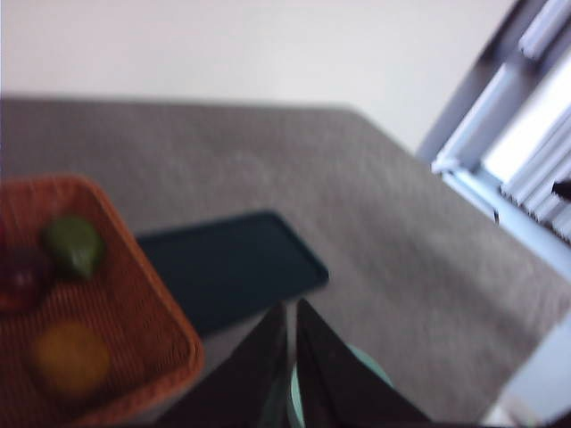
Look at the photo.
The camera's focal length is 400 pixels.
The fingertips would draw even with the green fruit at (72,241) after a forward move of 269 millimetres.
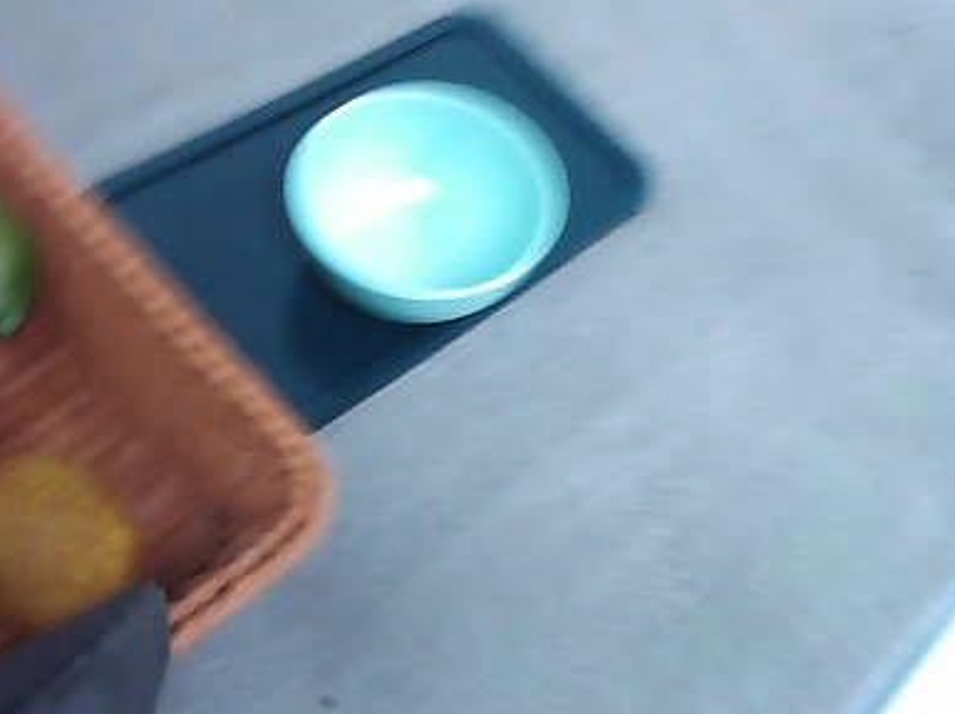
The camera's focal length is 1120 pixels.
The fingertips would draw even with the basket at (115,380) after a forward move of 335 millimetres.
